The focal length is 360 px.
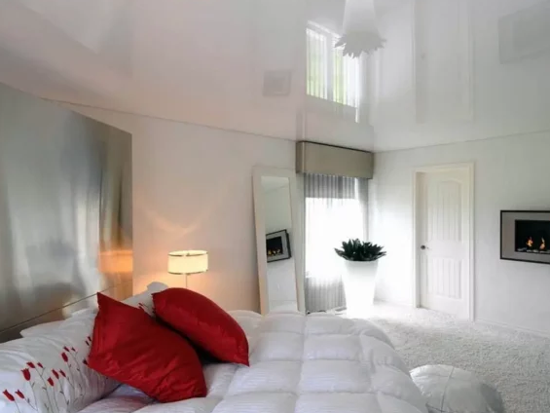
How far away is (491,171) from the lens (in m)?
4.15

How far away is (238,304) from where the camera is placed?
3.97 meters

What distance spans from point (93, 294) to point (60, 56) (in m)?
1.46

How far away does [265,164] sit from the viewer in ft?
13.9

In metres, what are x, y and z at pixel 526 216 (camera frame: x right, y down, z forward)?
(2.79, 0.11, 3.79)

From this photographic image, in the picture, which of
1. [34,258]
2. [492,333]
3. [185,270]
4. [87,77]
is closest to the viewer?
[34,258]

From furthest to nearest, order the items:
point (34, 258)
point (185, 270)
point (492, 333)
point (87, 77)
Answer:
point (492, 333)
point (185, 270)
point (87, 77)
point (34, 258)

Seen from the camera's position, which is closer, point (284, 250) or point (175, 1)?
point (175, 1)

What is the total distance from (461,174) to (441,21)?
2.27 m

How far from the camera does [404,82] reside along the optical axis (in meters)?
3.75

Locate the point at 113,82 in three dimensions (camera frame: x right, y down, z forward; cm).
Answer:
(-115, -90, 274)

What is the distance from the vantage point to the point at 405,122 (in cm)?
443

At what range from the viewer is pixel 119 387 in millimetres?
1639

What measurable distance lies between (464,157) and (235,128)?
2862mm

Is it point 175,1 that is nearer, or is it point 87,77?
point 175,1

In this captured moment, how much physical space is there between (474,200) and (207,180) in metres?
3.20

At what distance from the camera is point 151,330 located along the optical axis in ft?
5.09

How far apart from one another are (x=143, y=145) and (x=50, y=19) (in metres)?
1.39

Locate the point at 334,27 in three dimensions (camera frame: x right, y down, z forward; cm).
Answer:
(45, -132, 265)

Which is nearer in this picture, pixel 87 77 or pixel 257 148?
pixel 87 77

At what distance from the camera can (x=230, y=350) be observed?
1.69m

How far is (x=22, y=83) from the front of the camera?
96.1 inches

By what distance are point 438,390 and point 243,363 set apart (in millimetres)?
1043
